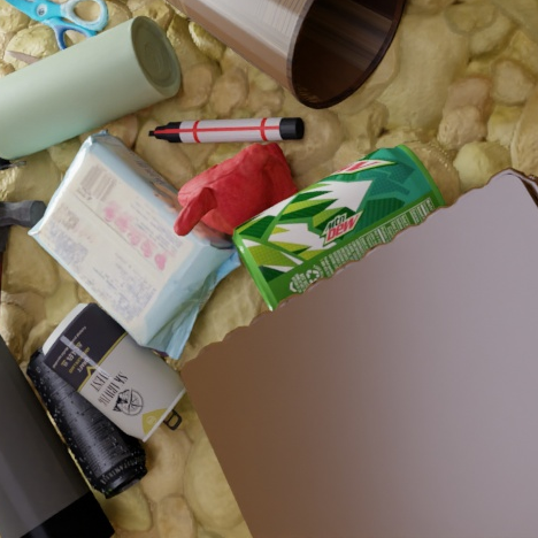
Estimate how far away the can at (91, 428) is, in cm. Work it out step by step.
Edge pixels: (27, 366), (146, 474)
Actual size ~ 13.8 cm
Apparent size = sqrt((146 - 27)**2 + (474 - 366)**2) = 161 px
Focal length ~ 1050 px
Depth = focal length * actual size / apparent size = 1050 * 13.8 / 161 = 90.0 cm
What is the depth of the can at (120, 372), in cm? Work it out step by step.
Edge pixels: (59, 323), (169, 418)
Actual size ~ 12.1 cm
Apparent size = sqrt((169 - 59)**2 + (418 - 323)**2) = 145 px
Depth = focal length * actual size / apparent size = 1050 * 12.1 / 145 = 87.6 cm
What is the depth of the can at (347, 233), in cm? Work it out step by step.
Edge pixels: (248, 272), (425, 167)
Actual size ~ 15.1 cm
Apparent size = sqrt((425 - 248)**2 + (272 - 167)**2) = 206 px
Depth = focal length * actual size / apparent size = 1050 * 15.1 / 206 = 77.0 cm
